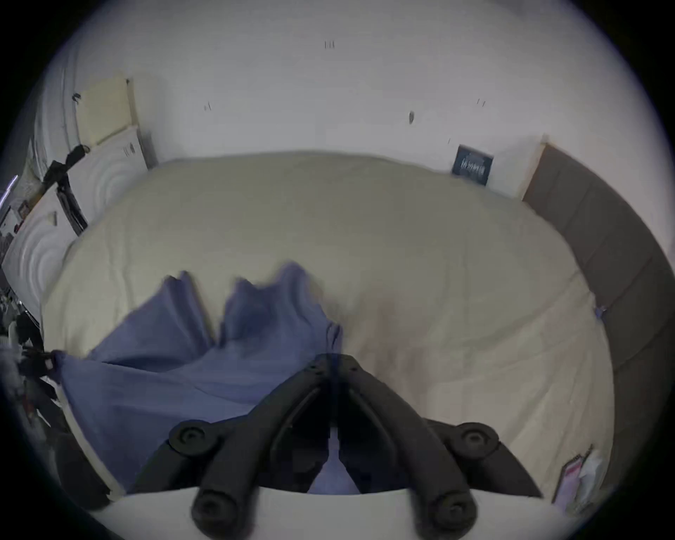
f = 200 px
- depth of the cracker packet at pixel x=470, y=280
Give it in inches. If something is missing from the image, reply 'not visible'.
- not visible
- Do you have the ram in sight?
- No
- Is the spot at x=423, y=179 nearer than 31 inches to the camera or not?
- Yes
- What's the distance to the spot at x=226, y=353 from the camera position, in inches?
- 7.5 inches
